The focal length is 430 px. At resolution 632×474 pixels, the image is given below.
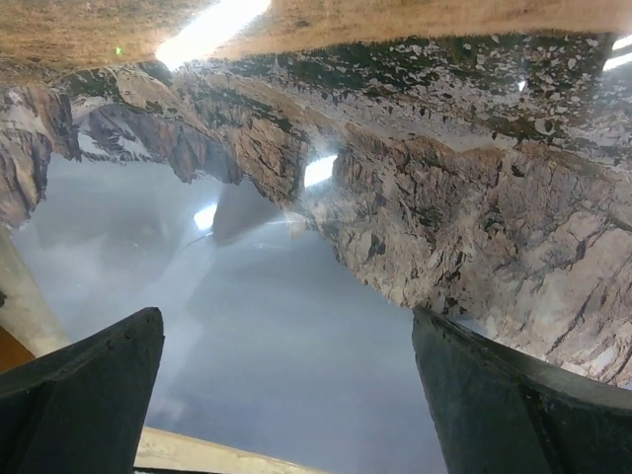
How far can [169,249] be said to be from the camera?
0.17 meters

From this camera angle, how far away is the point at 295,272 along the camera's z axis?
0.508 ft

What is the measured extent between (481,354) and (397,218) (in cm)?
4.8

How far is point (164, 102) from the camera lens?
4.98 inches

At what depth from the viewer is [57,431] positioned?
0.08 metres

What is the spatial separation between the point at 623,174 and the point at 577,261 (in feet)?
0.09

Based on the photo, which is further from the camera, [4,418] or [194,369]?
[194,369]

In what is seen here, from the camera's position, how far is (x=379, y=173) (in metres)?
0.12

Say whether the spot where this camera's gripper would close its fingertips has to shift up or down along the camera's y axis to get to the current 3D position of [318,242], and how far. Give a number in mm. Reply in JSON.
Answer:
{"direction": "up", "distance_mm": 26}

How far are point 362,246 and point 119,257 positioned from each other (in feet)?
0.34

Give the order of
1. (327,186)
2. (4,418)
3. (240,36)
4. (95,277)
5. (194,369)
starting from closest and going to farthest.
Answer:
1. (4,418)
2. (240,36)
3. (327,186)
4. (95,277)
5. (194,369)

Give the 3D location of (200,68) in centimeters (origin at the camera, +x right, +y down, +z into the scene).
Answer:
(-3.2, -4.7, 11.8)

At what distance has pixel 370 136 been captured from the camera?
0.12 metres

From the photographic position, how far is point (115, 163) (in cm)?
14.5

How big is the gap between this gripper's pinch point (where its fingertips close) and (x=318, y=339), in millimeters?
32

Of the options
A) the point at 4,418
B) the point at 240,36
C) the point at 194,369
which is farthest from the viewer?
the point at 194,369

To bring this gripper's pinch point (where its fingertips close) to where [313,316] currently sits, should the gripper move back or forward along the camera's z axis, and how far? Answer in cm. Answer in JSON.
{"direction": "forward", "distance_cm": 1.9}

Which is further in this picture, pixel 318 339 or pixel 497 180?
pixel 318 339

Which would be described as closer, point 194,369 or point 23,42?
point 23,42

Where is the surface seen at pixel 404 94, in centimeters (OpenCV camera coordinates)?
(2.2, -3.6, 10.9)

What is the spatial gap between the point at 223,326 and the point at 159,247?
1.78 inches

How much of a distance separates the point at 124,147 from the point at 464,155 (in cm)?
10.6

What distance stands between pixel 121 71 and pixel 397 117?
0.08 m

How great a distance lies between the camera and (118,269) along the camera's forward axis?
0.18 m

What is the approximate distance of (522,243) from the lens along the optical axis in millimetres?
126

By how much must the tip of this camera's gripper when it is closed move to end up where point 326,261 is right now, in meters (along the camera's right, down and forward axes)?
(0.013, -0.020, 0.001)

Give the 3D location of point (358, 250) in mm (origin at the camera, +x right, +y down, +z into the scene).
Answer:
(14, 4, 142)
